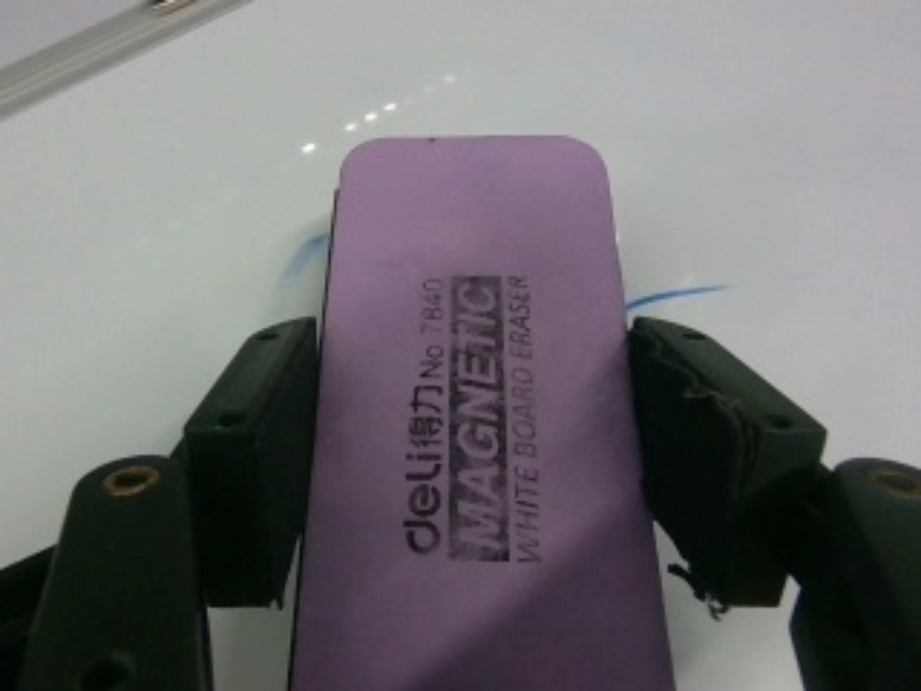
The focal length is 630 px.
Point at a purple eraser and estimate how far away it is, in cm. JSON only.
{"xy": [479, 580], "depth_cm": 7.8}
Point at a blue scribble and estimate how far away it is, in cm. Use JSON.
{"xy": [674, 295], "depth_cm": 13.6}
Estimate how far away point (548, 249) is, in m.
0.096
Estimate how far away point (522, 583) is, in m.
0.078
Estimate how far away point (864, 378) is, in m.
0.126
